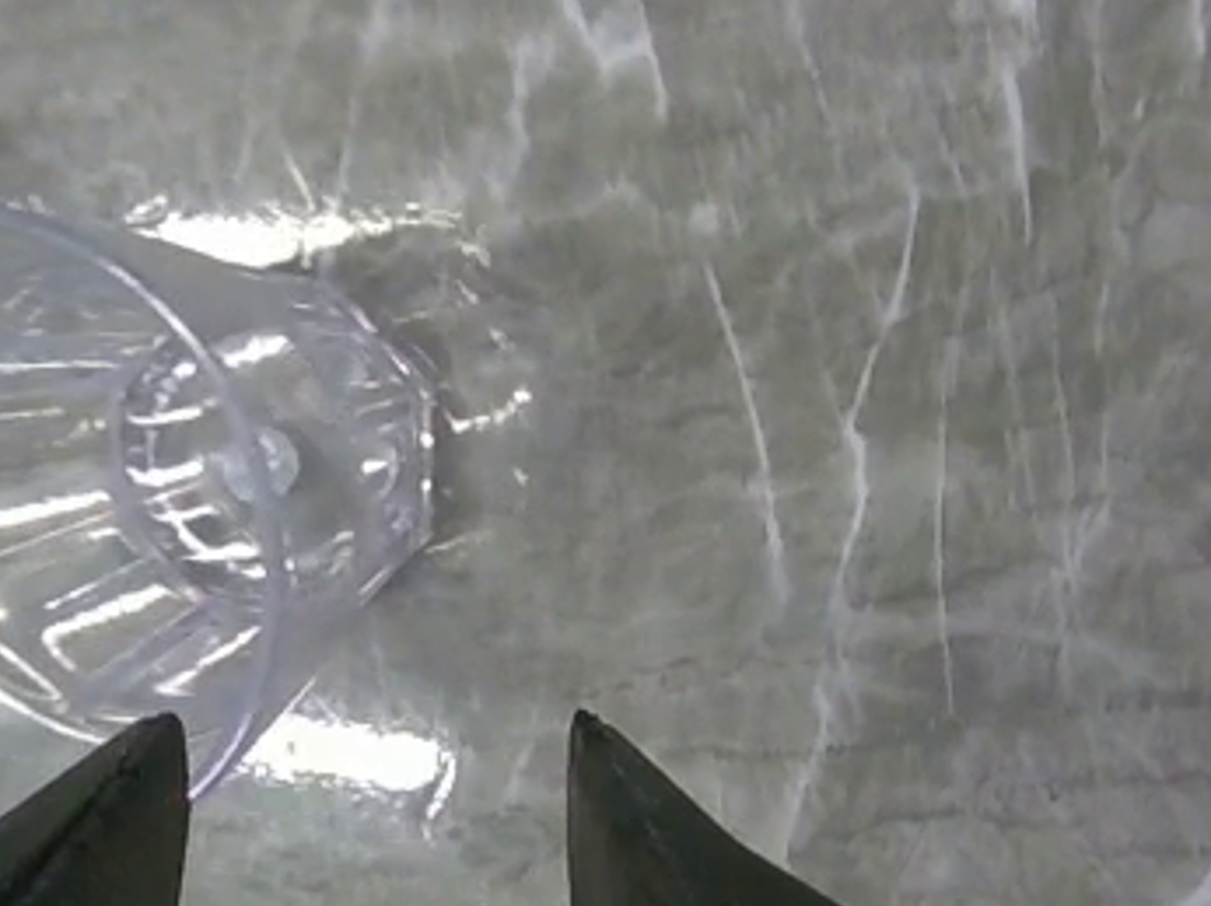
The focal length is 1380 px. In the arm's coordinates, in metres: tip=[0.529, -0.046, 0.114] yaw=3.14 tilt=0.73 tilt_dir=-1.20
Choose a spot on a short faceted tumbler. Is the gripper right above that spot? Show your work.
Short faceted tumbler: at (155, 480)
Going straight down, the gripper lands at: (571, 575)
Offset right in the picture: about -0.080 m
Offset up in the picture: about 0.013 m
Picture right, in the arm's axes = (cos(yaw), sin(yaw)) = (cos(3.14), sin(3.14)) = (-1.000, 0.002)
Picture up, in the arm's axes = (-sin(yaw), cos(yaw)) = (-0.002, -1.000)
Move = offset right * picture right + offset up * picture up = -0.080 * (-1.000, 0.002) + 0.013 * (-0.002, -1.000) = (0.080, -0.013) m
Goal = tip + move = (0.529, -0.046) + (0.080, -0.013) = (0.609, -0.059) m
Distance to move = sqrt(0.080^2 + (-0.013)^2) = 0.081 m
Lined up (within 0.02 m)? 0.081 >= 0.02, so no
